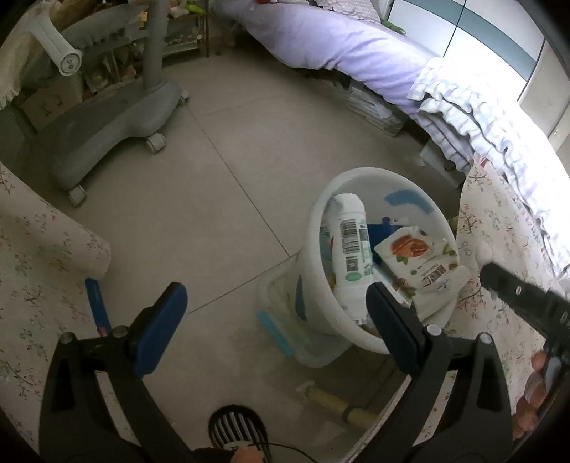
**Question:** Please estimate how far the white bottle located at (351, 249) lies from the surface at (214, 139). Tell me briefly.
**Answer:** Somewhere around 60.8 cm.

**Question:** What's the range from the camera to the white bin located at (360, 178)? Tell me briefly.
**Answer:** Approximately 20.8 cm.

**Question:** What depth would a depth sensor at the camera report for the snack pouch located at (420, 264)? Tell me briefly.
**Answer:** Close to 17.9 cm.

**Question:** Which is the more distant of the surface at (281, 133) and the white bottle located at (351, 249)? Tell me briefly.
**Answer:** The surface at (281, 133) sits farther back.

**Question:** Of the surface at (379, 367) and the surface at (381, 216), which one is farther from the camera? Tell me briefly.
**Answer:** That's the surface at (379, 367).

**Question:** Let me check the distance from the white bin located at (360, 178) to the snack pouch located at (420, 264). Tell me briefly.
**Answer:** Looks like 10.6 cm.

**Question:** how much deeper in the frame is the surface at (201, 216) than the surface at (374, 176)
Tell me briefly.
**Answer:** That's about 29.5 cm.

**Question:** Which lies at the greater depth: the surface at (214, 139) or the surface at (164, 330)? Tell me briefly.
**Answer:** I'd go with the surface at (214, 139).

